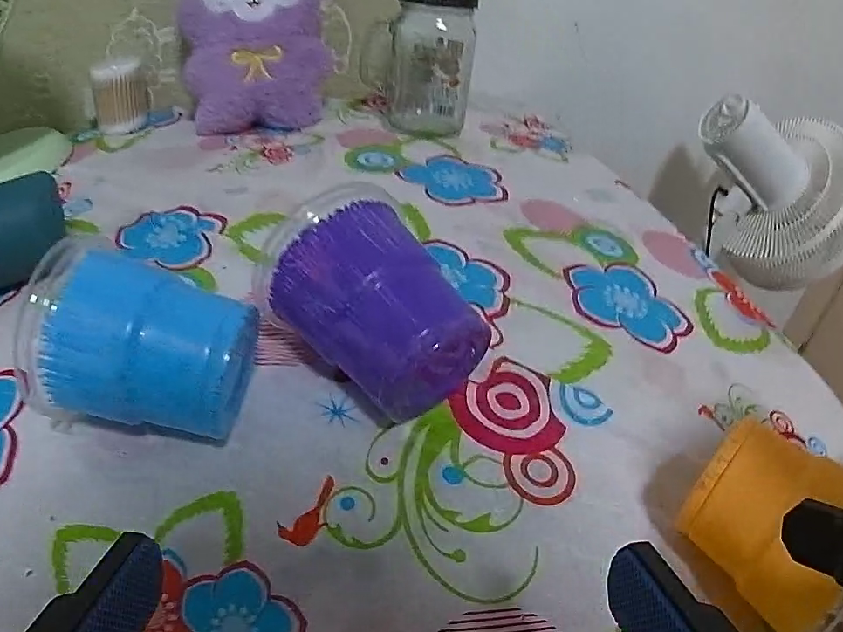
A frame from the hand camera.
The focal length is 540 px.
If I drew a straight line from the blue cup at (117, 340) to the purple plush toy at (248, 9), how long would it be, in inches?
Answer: About 15.0 in
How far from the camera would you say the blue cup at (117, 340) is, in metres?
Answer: About 0.169 m
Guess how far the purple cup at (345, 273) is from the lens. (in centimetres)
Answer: About 19.8 cm
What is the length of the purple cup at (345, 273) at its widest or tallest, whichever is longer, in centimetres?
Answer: About 9.6 cm
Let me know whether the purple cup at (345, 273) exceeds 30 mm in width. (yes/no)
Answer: Yes
